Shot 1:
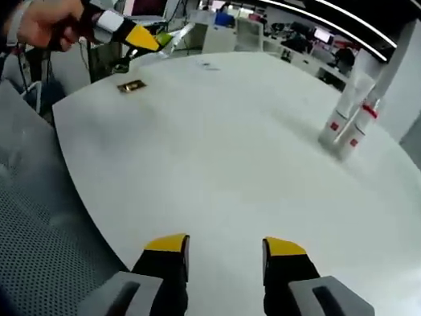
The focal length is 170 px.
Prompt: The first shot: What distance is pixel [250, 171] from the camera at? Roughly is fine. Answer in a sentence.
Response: The camera depth at pixel [250, 171] is 23 cm.

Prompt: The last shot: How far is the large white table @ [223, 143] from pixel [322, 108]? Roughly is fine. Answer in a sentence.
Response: A straight line from the large white table @ [223, 143] to pixel [322, 108] would be 44 cm long.

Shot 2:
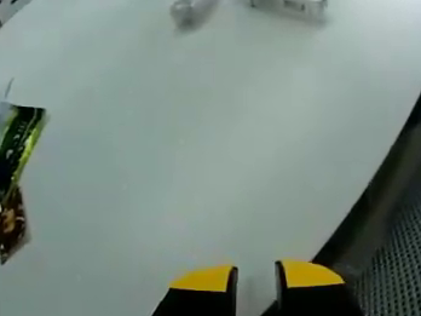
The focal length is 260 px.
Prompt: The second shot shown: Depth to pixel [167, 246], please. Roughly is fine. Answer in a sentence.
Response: Pixel [167, 246] appears at a camera distance of 15 cm.

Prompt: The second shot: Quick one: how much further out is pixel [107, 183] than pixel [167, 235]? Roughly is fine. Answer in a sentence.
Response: Behind pixel [167, 235], at a greater camera distance, sits pixel [107, 183], by 3 cm.

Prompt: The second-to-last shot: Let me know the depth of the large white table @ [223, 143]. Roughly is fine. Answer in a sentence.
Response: Measured from the camera, the large white table @ [223, 143] is 26 cm away.

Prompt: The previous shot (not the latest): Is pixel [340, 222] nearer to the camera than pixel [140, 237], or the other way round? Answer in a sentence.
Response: Pixel [140, 237] and pixel [340, 222] differ in depth, and the closer of them is pixel [140, 237].

